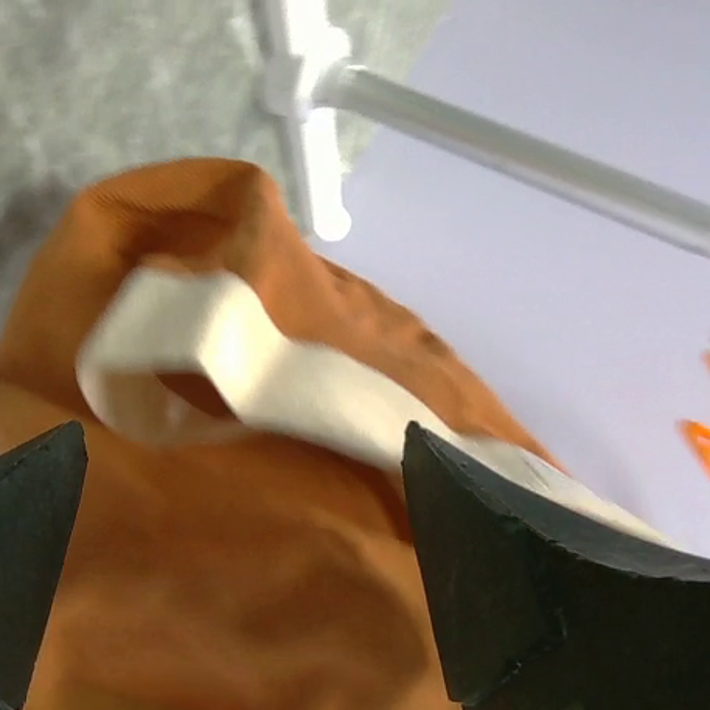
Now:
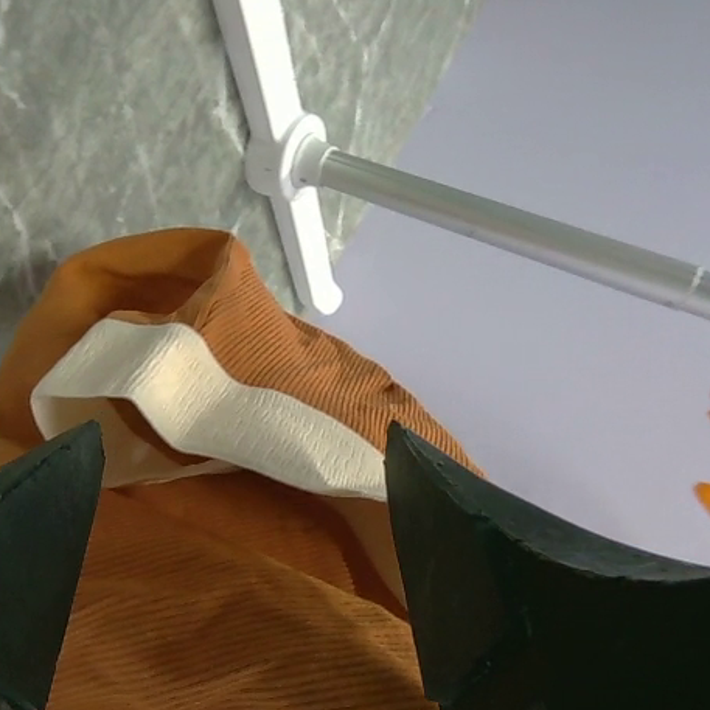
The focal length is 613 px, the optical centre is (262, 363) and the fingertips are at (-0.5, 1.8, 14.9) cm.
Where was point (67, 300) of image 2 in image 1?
[86, 237]
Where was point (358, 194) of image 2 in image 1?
[377, 118]
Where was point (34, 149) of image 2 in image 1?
[51, 64]
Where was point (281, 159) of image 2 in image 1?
[299, 77]
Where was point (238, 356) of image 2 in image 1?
[287, 309]
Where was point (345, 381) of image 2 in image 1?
[386, 332]
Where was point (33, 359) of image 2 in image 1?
[53, 304]
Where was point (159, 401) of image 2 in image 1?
[221, 360]
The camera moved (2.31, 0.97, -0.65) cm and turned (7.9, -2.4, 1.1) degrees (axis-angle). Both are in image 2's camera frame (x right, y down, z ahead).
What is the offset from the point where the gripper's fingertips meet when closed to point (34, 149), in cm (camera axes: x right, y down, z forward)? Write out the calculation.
Same point in image 1: (51, 64)
Lens distortion: small
With the camera's turn undone = (51, 64) rotated by (-7.9, 2.4, -1.1) degrees = (85, 169)
Disparity in x = 85 − 34 = 51 px
Pixels from centre = 85 − 262 = -177 px
Depth = (focal length × move right − pixels from centre × move ahead) ÷ disparity = (613 × 2.31 − (-177) × (-0.65)) ÷ 51 = (1416.03 − 115.05) ÷ 51 = 1300.98 ÷ 51 = 25.5 cm
Right of the camera ≈ -9.6 cm
Down from the camera ≈ -9.0 cm
From the fingertips = (right, down, depth) − fingertips = (-9.6, -9.0, 25.5) − (-0.5, 1.8, 14.9) = (-9.1, -10.8, 10.6) cm
Between the fingers? no
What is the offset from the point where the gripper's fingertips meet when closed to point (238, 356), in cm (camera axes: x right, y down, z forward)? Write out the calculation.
Same point in image 1: (287, 309)
Lens distortion: small
With the camera's turn undone = (287, 309) rotated by (-7.9, 2.4, -1.1) degrees = (312, 393)
Disparity in x = 312 − 238 = 74 px
Pixels from centre = 312 − 262 = 50 px
Depth = (focal length × move right − pixels from centre × move ahead) ÷ disparity = (613 × 2.31 − 50 × (-0.65)) ÷ 74 = (1416.03 − (-32.5)) ÷ 74 = 1448.53 ÷ 74 = 19.6 cm
Right of the camera = (x − centre x) × depth ÷ focal length = (238 − 262) × 19.6 ÷ 613 = -0.8 cm
Down from the camera = (y − centre y) × depth ÷ focal length = (356 − 363) × 19.6 ÷ 613 = -0.2 cm
From the fingertips = (right, down, depth) − fingertips = (-0.8, -0.2, 19.6) − (-0.5, 1.8, 14.9) = (-0.3, -2.0, 4.7) cm
Between the fingers? no
